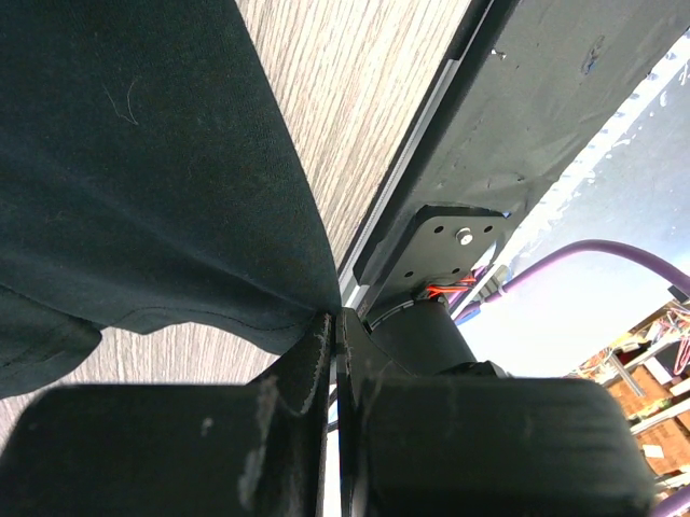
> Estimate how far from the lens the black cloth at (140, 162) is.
Roughly 14.9 cm from the viewpoint.
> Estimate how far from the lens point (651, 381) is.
Roughly 310.3 cm from the viewpoint.
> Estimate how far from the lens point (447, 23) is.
Roughly 15.8 cm from the viewpoint.
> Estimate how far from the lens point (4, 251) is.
Roughly 15.6 cm from the viewpoint.
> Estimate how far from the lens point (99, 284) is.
Roughly 18.3 cm from the viewpoint.
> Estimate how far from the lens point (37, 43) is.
Roughly 11.2 cm from the viewpoint.
